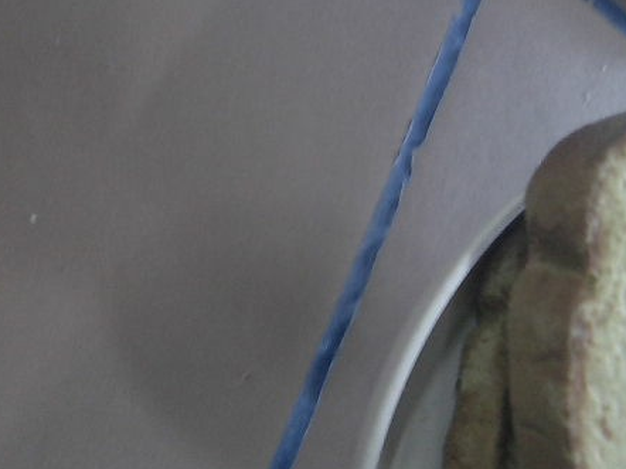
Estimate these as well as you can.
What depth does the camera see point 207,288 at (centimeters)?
24 centimeters from the camera.
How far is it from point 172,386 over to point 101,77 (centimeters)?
They're about 11 centimeters apart.
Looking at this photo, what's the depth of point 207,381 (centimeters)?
Estimated at 24 centimeters.
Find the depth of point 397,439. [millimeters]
Maybe 159 millimeters.
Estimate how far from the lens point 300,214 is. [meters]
0.25 meters from the camera.
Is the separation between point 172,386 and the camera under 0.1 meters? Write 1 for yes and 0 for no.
0
